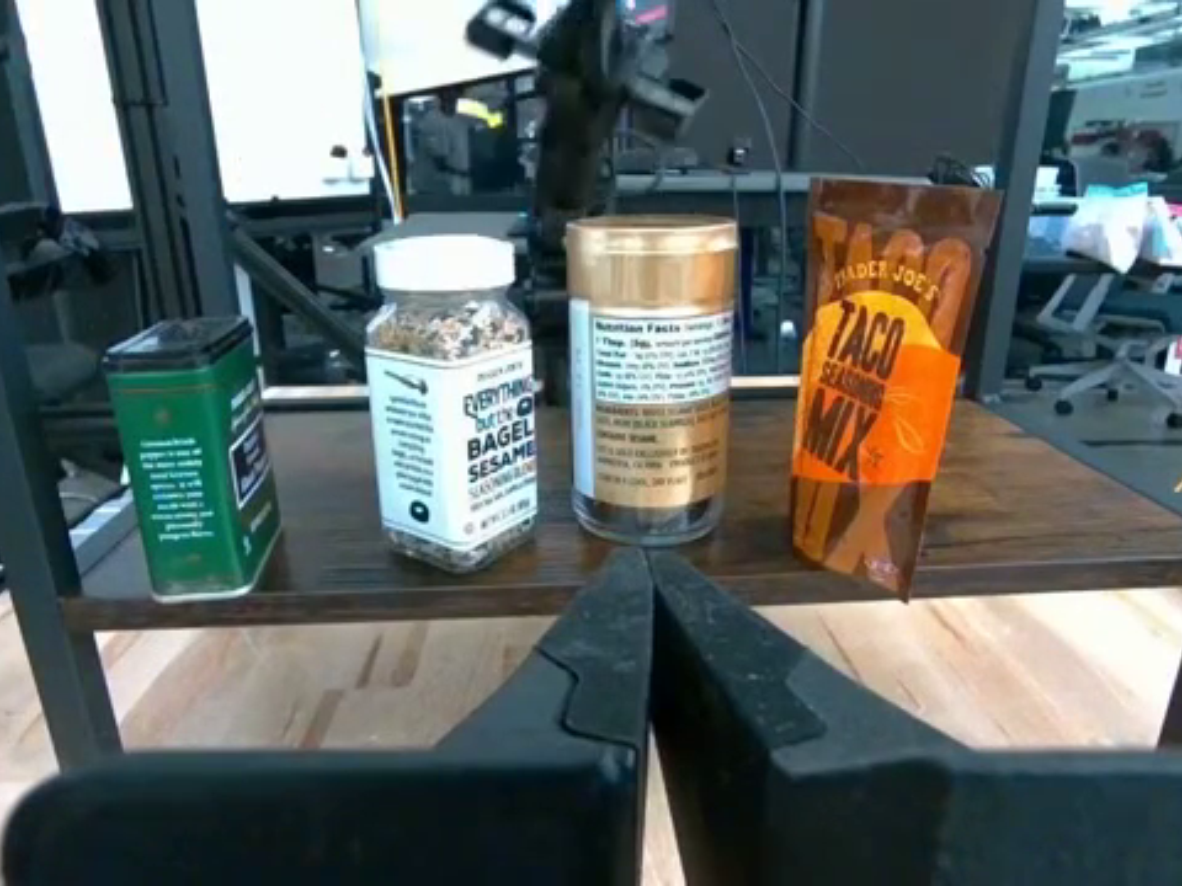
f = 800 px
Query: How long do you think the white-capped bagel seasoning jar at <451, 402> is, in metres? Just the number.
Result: 0.115
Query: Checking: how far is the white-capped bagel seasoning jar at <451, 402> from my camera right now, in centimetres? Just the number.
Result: 25.6
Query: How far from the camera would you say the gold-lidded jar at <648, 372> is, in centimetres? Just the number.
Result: 27.0
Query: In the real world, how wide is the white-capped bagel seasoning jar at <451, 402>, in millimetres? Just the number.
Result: 55
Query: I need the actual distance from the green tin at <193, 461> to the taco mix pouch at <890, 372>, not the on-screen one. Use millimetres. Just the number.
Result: 220
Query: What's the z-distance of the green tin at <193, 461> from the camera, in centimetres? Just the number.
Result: 25.7
